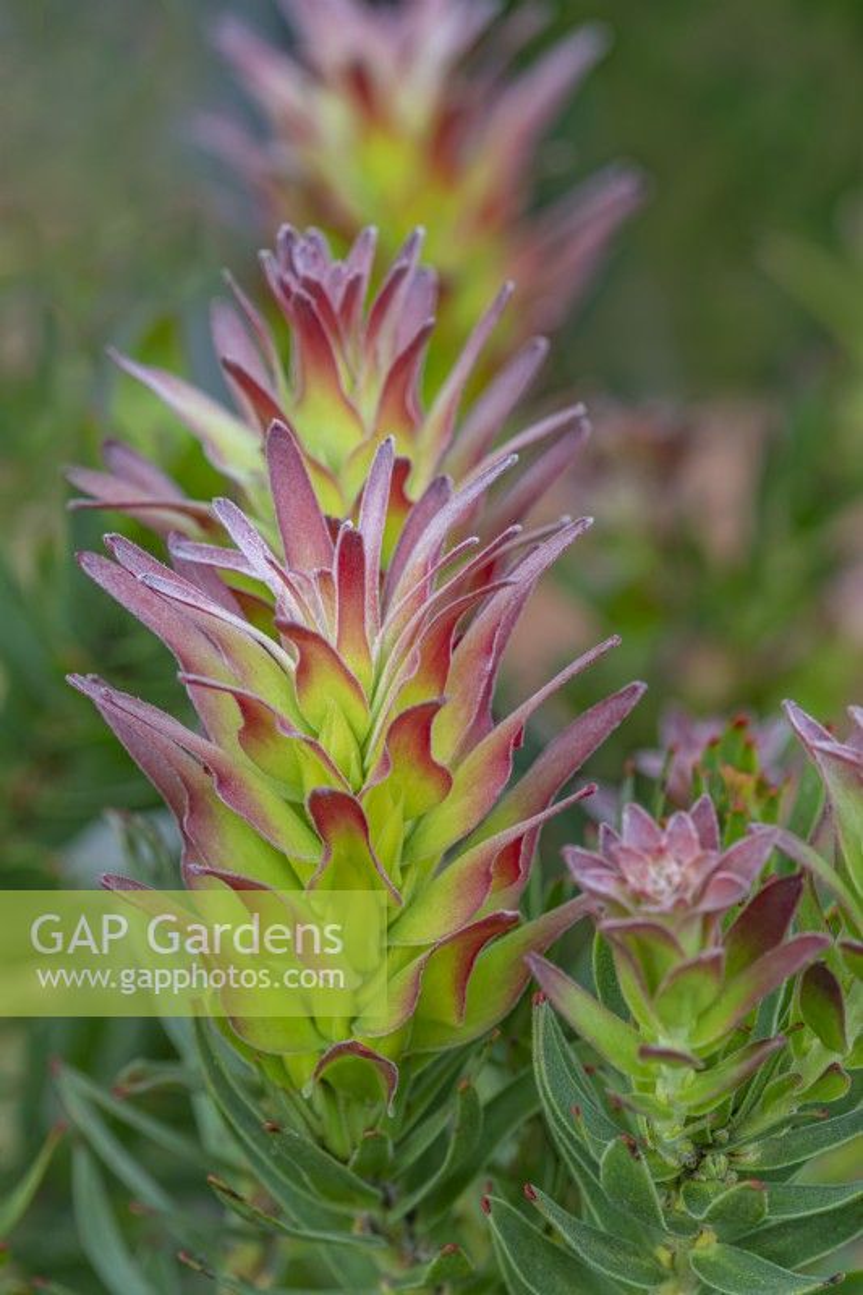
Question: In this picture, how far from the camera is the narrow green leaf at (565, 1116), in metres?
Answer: 0.323

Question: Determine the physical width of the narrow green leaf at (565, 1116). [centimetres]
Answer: 0.7

